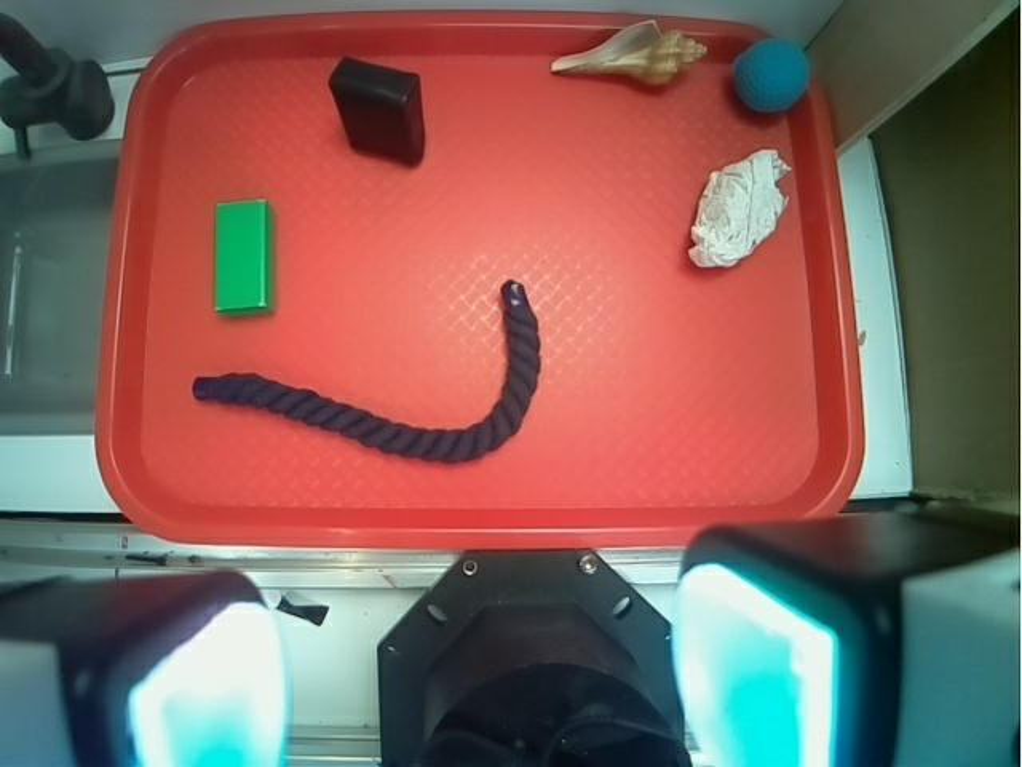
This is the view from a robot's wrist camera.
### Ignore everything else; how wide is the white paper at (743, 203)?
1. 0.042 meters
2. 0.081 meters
1

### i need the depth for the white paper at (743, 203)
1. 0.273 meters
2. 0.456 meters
1

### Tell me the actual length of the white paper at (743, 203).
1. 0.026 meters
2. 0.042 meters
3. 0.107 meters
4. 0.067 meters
4

